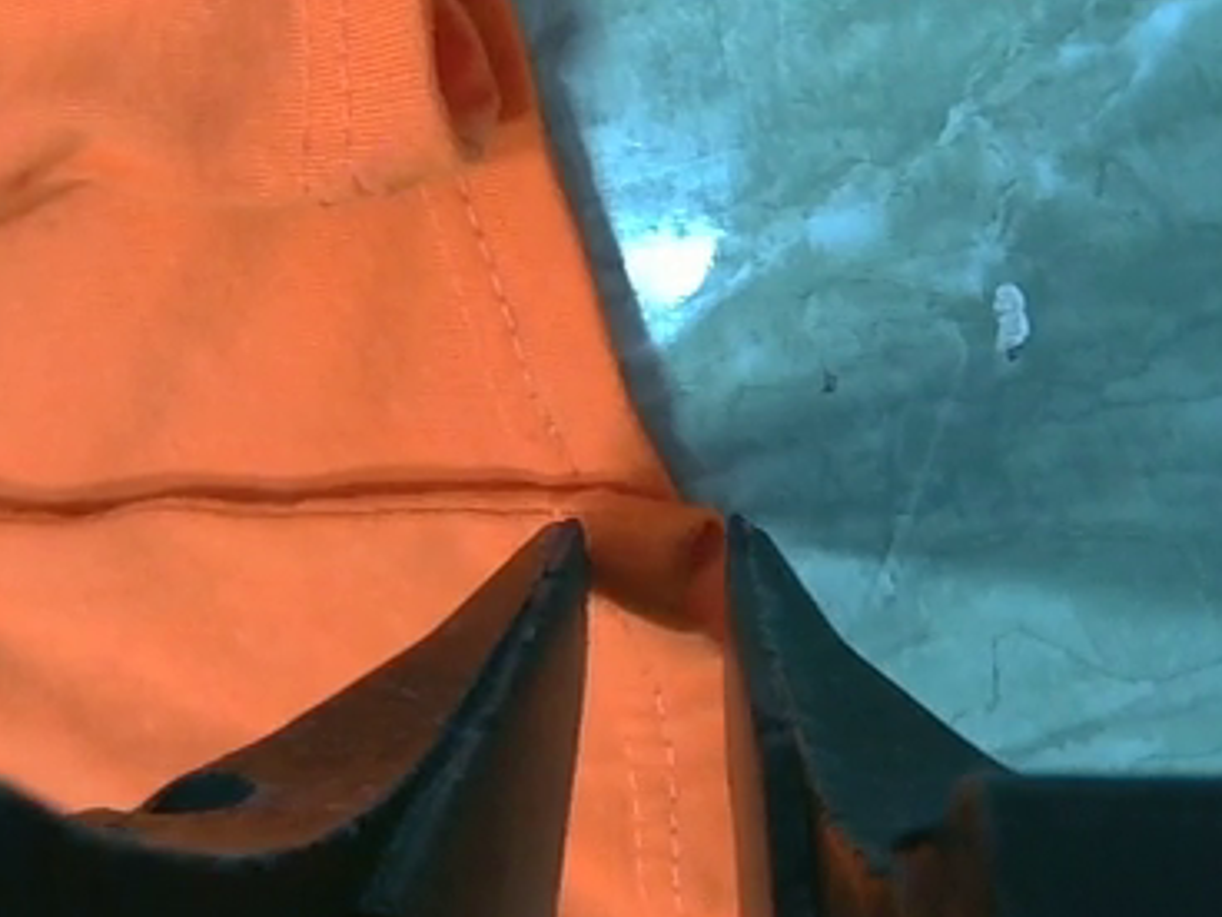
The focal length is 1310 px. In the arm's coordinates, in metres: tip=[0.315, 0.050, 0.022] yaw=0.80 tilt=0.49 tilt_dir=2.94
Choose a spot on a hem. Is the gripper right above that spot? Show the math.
Hem: pixel (655, 546)
Where the gripper would land: (669, 524)
Error right in the picture ≈ -0.001 m
Error up in the picture ≈ -0.004 m
Picture right, in the arm's axes = (cos(yaw), sin(yaw)) = (cos(0.80), sin(0.80)) = (0.697, 0.717)
Picture up, in the arm's axes = (-sin(yaw), cos(yaw)) = (-0.717, 0.697)
Move = error right × picture right + error up × picture up = -0.001 × (0.697, 0.717) + (-0.004) × (-0.717, 0.697) = (0.002, -0.004) m
Target = tip + move = (0.315, 0.050) + (0.002, -0.004) = (0.317, 0.046) m
Length of the move = √(0.002² + (-0.004)²) = 0.004 m
Lined up (within 0.02 m)? 0.004 < 0.02, so yes
